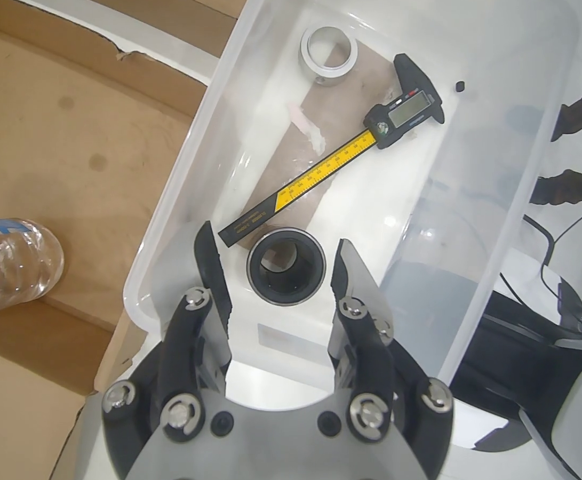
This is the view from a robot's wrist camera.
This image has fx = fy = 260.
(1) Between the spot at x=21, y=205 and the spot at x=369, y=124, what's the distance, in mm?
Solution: 310 millimetres.
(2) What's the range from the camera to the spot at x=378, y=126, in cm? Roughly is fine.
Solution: 22 centimetres.
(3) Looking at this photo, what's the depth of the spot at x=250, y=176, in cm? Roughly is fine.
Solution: 22 centimetres.
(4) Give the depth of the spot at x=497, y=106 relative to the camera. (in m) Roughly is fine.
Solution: 0.20 metres.
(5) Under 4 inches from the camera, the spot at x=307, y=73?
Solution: No.
